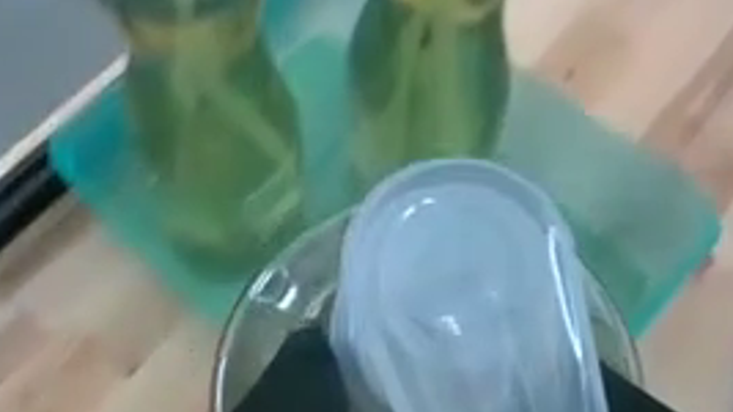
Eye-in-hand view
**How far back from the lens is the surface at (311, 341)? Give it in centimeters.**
about 10.1 cm

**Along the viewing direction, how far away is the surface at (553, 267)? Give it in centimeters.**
about 9.7 cm

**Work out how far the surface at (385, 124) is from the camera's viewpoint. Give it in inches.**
about 15.4 in

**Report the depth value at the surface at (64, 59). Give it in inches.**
about 59.5 in

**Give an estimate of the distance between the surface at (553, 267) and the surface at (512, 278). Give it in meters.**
about 0.005 m

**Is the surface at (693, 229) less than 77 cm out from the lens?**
yes

